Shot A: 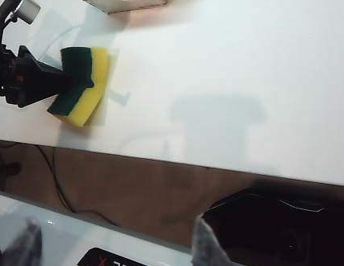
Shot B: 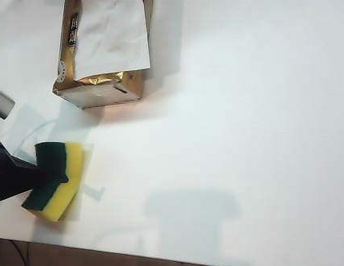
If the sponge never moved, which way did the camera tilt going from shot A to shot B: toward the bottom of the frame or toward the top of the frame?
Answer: toward the top of the frame
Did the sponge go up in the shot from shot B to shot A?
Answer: yes
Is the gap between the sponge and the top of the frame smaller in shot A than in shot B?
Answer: yes
